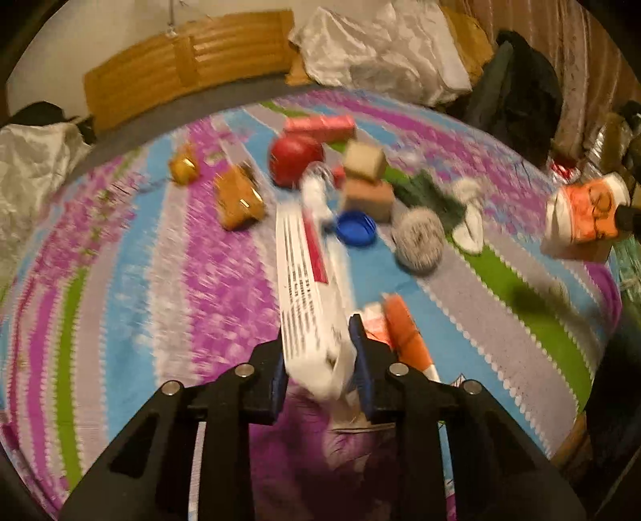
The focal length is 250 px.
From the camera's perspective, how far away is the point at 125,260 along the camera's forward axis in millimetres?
225

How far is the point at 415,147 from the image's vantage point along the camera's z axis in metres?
0.381

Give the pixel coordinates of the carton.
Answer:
(584, 215)

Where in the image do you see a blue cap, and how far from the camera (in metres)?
(356, 227), 0.234 metres

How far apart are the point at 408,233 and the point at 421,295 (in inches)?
2.02

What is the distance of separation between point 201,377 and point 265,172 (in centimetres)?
28.6

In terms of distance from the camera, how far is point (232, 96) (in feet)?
2.753

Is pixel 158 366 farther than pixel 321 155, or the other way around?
pixel 321 155

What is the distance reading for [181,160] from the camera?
1.067 ft

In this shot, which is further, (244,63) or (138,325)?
(244,63)

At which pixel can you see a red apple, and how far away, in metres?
(294, 160), 0.279 metres

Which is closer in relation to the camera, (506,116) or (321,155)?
(321,155)

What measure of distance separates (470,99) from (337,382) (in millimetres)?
1477

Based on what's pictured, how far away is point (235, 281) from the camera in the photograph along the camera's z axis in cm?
19.9

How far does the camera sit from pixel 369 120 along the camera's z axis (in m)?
0.489

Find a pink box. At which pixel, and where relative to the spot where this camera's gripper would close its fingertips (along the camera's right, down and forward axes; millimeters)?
(320,124), offset (-4, -290, 266)

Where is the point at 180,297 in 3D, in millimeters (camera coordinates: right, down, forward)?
(-124, 29, 187)

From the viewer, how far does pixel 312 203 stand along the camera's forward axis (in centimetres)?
23.3

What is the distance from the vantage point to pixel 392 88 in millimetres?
976

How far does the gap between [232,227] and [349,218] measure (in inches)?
4.69

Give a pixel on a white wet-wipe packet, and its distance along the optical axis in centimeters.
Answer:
(308, 281), 10.8 centimeters

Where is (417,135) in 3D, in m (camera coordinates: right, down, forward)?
(0.191, -0.261, 0.422)
